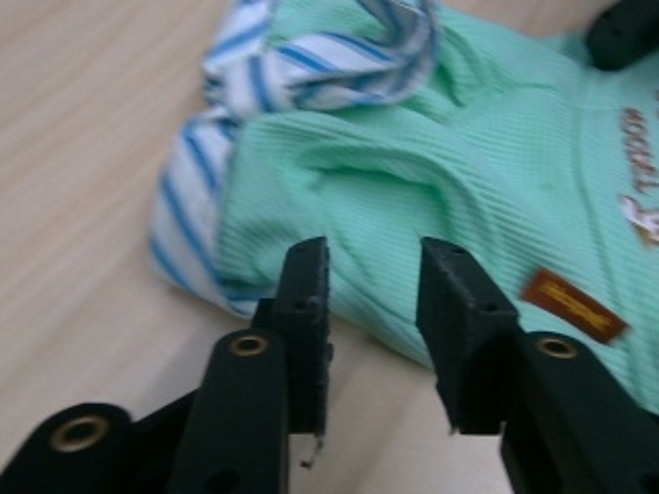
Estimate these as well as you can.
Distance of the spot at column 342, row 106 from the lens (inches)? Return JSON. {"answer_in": 5.9}
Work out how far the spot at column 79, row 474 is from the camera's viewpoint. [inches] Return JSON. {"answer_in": 2.0}
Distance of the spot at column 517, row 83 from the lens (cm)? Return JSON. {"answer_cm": 17.4}
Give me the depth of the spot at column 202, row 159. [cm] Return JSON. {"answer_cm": 14.2}
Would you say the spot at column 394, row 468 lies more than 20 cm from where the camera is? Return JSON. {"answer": false}
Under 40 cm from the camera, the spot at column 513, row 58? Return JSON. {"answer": true}
